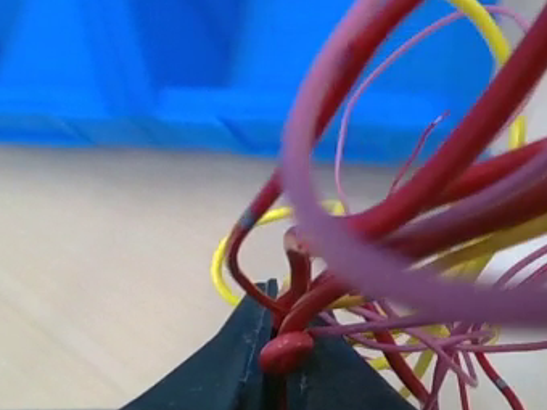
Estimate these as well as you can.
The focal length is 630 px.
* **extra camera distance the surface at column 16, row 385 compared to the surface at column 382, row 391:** 8.8 in
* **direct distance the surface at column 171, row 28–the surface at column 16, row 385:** 7.2 in
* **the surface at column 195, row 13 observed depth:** 12.0 in
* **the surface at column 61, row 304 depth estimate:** 12.5 in
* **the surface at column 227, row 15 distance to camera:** 13.3 in
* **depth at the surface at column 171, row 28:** 11.3 in
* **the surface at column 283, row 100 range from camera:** 10.2 in
